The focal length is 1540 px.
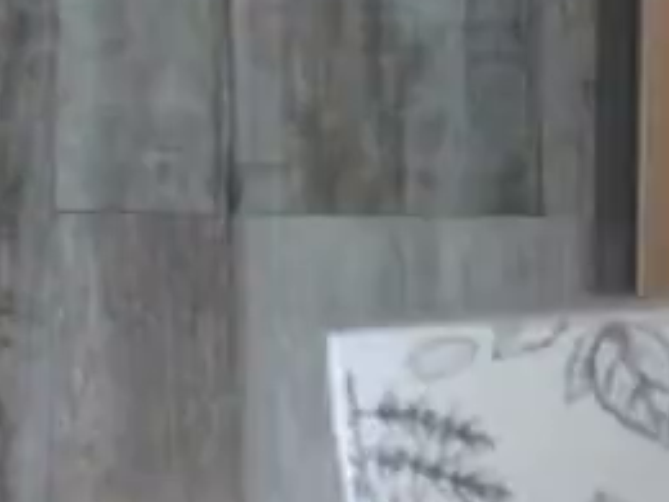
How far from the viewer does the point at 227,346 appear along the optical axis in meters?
0.427

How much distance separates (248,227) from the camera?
427 millimetres

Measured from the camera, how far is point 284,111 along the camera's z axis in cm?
42.7

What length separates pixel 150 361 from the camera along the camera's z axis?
0.428 m

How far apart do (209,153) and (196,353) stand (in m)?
0.055

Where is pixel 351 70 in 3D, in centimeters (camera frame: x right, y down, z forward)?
(0.5, -5.0, 42.6)

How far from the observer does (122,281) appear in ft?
1.406

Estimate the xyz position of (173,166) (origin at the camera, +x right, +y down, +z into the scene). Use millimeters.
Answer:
(-45, -24, 428)

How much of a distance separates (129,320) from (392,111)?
0.093 meters

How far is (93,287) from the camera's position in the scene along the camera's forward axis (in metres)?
0.429

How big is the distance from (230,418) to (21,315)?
6.4cm

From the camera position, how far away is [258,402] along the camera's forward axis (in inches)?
16.80

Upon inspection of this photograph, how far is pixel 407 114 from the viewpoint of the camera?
426 millimetres

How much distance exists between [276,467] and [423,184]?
0.087 meters

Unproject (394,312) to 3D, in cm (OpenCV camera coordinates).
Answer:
(1.7, 1.7, 42.5)

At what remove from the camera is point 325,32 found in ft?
1.401

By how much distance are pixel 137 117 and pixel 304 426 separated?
0.097 meters

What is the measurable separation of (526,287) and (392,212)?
4.2 cm
